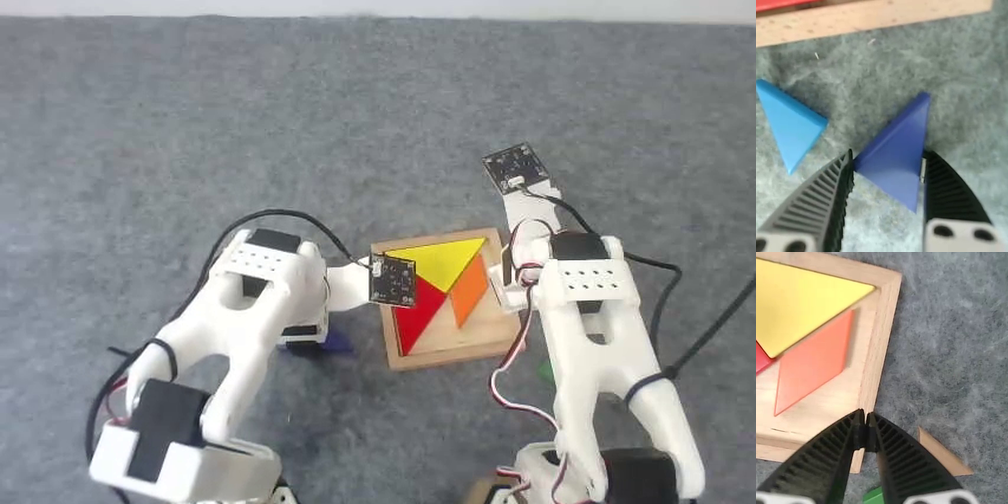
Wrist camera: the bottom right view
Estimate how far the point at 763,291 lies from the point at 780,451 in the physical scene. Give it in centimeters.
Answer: approximately 9.4 centimeters
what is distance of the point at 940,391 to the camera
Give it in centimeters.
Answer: approximately 16.2 centimeters
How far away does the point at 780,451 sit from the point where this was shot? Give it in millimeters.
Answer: approximately 157 millimeters
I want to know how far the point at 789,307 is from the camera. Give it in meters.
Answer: approximately 0.142 meters
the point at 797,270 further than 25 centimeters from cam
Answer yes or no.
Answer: no
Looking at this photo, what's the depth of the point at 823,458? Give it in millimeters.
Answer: approximately 94 millimeters
